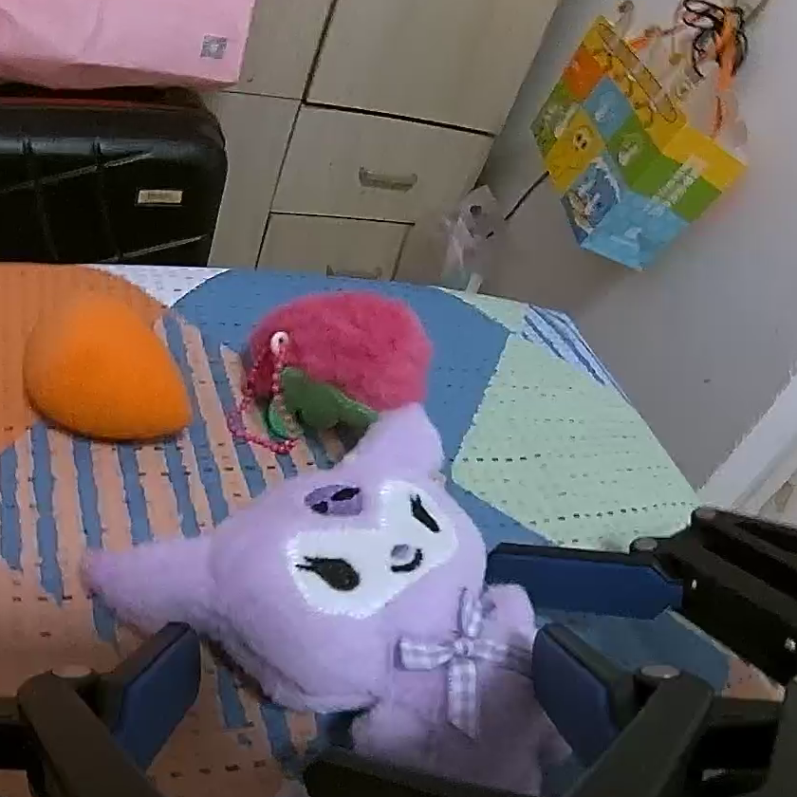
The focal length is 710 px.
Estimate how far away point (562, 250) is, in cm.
96.4
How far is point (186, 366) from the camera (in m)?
0.24
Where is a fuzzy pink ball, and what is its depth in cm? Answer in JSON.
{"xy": [363, 345], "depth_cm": 20.9}
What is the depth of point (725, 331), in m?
0.71
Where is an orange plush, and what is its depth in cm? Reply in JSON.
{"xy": [101, 375], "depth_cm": 18.9}
